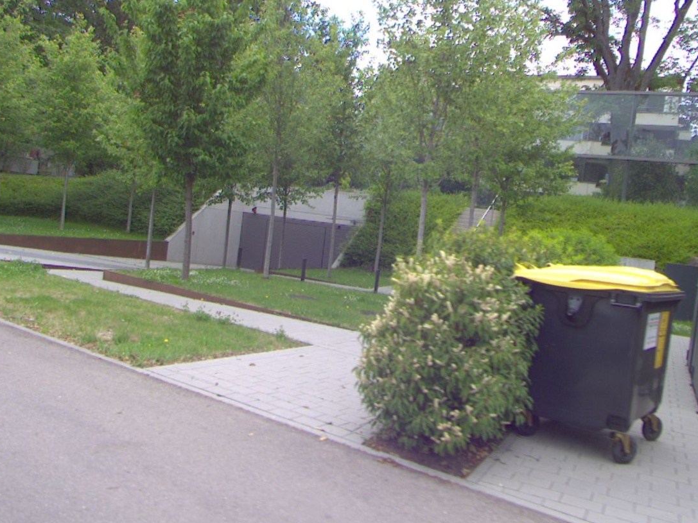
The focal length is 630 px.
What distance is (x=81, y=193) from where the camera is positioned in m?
29.0

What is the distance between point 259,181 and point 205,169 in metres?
6.54

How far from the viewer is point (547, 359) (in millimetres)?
4661

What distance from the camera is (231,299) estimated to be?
10837 mm

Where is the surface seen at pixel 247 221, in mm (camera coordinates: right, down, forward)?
(-4491, -1734, 28291)

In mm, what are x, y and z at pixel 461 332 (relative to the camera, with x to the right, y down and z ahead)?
(700, 421, 3933)

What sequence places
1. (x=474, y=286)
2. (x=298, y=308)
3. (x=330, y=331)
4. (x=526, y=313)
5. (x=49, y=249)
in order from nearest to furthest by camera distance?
1. (x=474, y=286)
2. (x=526, y=313)
3. (x=330, y=331)
4. (x=298, y=308)
5. (x=49, y=249)

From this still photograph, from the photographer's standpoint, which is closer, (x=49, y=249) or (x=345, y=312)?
(x=345, y=312)

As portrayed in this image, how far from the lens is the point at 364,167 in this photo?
60.5 feet

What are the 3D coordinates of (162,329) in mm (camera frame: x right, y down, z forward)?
(-2215, 778, 7625)

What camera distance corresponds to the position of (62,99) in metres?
20.8

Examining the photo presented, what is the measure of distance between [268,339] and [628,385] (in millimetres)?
4447

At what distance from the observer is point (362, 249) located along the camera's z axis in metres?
21.2

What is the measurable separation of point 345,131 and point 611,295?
12.9 m

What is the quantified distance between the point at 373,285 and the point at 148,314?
355 inches

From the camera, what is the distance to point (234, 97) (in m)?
11.5

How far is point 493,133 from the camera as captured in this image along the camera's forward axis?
1217 cm

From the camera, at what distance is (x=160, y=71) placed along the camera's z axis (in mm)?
11273

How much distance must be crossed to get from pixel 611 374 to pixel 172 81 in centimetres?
920

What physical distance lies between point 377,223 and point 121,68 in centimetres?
1198

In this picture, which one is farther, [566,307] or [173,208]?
[173,208]

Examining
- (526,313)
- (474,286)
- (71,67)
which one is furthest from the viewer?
(71,67)

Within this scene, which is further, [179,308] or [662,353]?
[179,308]
